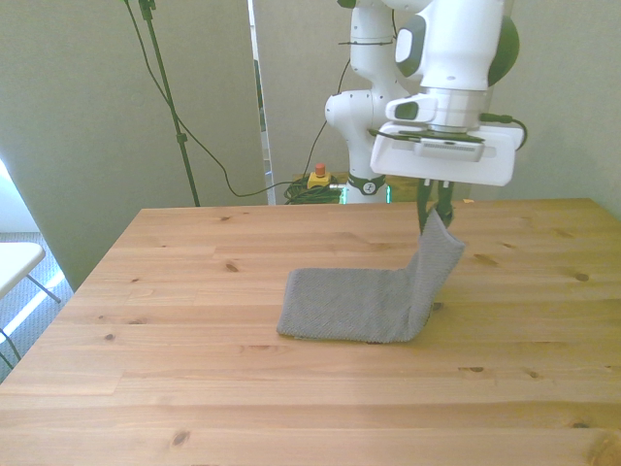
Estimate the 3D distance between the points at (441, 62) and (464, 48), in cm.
3.0
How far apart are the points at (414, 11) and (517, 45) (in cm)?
22.7
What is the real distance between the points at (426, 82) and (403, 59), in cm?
6.8
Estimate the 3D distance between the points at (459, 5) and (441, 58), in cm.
5.9
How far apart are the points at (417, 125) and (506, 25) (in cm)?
20.4
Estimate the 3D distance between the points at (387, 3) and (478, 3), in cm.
30.9
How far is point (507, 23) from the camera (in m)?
0.547
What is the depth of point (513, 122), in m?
0.514
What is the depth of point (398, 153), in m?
0.550
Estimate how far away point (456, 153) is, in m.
0.533
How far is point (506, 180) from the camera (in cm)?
53.3
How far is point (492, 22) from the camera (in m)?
0.451
